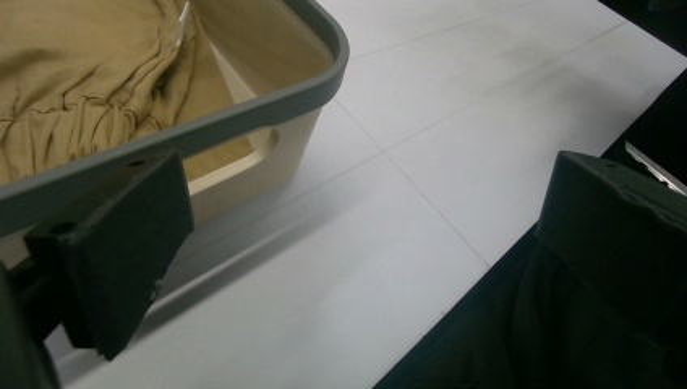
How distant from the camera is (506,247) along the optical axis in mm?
236

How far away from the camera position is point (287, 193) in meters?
0.21

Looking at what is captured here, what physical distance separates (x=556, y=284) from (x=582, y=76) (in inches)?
10.16

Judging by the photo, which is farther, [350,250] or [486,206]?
[486,206]

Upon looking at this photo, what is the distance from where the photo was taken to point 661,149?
4.123ft

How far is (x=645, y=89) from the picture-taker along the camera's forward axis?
0.42 m

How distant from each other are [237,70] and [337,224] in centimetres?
13.5

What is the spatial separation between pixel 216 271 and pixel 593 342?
265 mm

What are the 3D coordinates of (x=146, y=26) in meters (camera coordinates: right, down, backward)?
(-0.129, -0.110, -0.229)

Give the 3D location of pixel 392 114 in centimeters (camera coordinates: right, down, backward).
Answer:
(4.0, -6.3, -27.7)

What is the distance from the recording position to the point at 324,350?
0.550 feet

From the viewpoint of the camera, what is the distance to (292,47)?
195 millimetres

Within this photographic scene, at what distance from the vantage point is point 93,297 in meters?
0.06

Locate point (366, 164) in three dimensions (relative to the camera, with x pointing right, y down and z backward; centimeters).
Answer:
(1.7, -2.0, -24.1)

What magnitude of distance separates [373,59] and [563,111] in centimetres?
20.1

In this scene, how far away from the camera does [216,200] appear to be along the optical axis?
16.8 cm

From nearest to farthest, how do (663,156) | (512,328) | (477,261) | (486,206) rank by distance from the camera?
(477,261) < (486,206) < (512,328) < (663,156)

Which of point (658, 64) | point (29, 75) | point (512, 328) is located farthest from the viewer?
point (658, 64)

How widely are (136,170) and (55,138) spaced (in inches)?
4.39

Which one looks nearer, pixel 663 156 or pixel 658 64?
pixel 658 64

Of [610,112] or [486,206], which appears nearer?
[486,206]

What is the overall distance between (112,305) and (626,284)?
9.3 cm

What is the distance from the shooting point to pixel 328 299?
18.2 centimetres
